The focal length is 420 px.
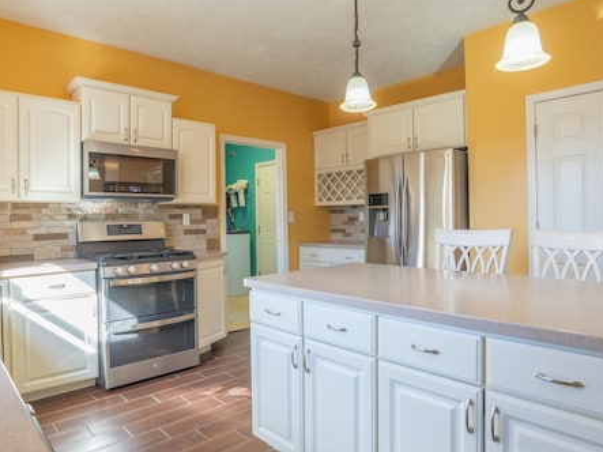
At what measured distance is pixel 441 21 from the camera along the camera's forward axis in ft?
10.5

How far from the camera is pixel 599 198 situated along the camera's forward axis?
2914mm

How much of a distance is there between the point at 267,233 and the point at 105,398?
157 inches

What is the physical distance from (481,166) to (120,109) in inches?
113

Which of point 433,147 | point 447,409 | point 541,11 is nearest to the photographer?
point 447,409

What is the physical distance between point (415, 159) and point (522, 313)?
2.54m

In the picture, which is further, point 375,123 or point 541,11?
point 375,123

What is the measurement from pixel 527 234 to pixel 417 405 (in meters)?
2.24

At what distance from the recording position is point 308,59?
3.87 m

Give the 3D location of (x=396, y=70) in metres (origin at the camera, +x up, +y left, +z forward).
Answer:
(1.57, -0.95, 4.22)

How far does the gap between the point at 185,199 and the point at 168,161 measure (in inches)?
15.7

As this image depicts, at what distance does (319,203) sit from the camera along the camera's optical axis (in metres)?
5.18

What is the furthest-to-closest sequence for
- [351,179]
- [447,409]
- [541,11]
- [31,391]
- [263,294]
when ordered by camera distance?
[351,179], [541,11], [31,391], [263,294], [447,409]

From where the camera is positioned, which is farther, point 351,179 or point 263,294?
point 351,179

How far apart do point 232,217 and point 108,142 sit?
3950 millimetres

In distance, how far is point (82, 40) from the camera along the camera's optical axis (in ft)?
10.7

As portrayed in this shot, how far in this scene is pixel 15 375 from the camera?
97.1 inches

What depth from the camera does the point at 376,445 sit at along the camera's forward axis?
1555mm

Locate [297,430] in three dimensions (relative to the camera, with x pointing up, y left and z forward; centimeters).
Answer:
(-90, 2, 184)

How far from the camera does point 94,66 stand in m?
3.34

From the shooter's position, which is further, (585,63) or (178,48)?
(178,48)

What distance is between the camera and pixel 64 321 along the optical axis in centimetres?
265

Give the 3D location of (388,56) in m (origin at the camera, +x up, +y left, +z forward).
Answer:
(1.56, -0.79, 3.85)
